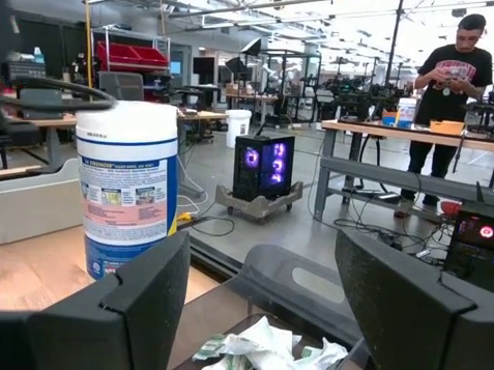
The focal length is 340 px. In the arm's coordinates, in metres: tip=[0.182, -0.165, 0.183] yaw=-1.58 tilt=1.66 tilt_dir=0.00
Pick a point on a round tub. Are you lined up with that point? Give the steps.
Round tub: pixel (126, 183)
Going straight down, the gripper lands: below the image
Offset right in the image: about -0.116 m
Offset up in the image: about 0.239 m
Image right, in the arm's axes = (cos(yaw), sin(yaw)) = (cos(-1.58), sin(-1.58)) = (-0.009, -1.000)
Image up, in the arm's axes = (-sin(yaw), cos(yaw)) = (1.000, -0.009)
Move = offset right * image right + offset up * image up = -0.116 * (-0.009, -1.000) + 0.239 * (1.000, -0.009) = (0.240, 0.114) m
New position = tip + move = (0.182, -0.165) + (0.240, 0.114) = (0.422, -0.051) m
Length of the move = sqrt(0.240^2 + 0.114^2) = 0.266 m
Lined up (within 0.02 m)? 0.266 >= 0.02, so no
